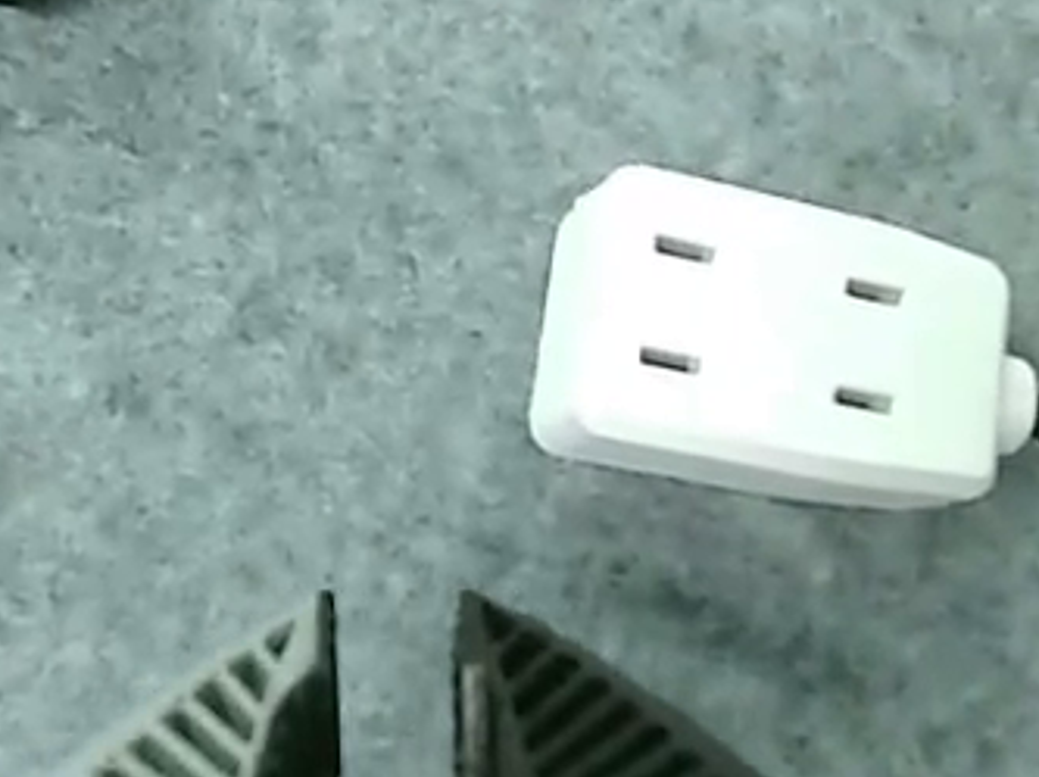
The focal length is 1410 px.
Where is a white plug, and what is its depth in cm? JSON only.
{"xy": [744, 341], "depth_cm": 14.7}
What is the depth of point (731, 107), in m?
0.177
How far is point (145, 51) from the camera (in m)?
0.173
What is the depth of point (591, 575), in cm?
16.3
